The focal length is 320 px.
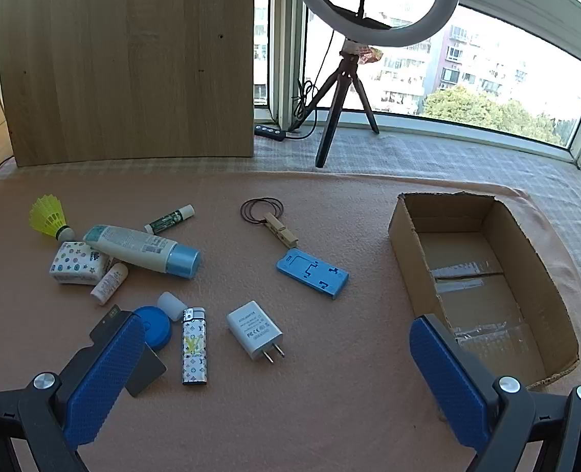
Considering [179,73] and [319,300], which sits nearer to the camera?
[319,300]

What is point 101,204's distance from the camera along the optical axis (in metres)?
0.42

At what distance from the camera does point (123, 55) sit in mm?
404

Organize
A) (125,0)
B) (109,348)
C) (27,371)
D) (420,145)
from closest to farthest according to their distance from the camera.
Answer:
1. (109,348)
2. (27,371)
3. (125,0)
4. (420,145)

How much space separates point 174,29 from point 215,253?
1.164 ft

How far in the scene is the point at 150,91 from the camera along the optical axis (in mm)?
447

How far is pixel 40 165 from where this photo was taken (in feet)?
1.65

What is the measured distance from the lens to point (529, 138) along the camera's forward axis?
659mm

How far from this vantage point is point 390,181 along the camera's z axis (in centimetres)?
49.0

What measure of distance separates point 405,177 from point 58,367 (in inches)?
22.04

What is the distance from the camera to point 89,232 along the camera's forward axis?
320mm

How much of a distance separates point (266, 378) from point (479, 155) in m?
0.63

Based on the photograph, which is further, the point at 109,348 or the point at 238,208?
the point at 238,208

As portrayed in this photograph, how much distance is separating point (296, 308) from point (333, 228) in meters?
0.13

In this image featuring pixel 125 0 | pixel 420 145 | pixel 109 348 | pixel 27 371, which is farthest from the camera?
pixel 420 145

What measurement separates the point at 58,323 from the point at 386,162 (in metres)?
0.56

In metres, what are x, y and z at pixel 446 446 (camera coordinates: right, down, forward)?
(0.146, 0.196, 0.217)

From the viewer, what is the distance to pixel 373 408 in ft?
0.82

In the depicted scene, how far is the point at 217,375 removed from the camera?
0.879ft

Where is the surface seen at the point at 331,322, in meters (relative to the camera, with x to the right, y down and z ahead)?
(0.043, 0.089, 0.314)

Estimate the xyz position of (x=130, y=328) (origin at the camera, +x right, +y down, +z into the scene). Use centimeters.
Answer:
(-5.2, 3.1, 9.2)

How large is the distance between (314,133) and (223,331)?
43.1 centimetres

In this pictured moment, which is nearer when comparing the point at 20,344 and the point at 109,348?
the point at 109,348
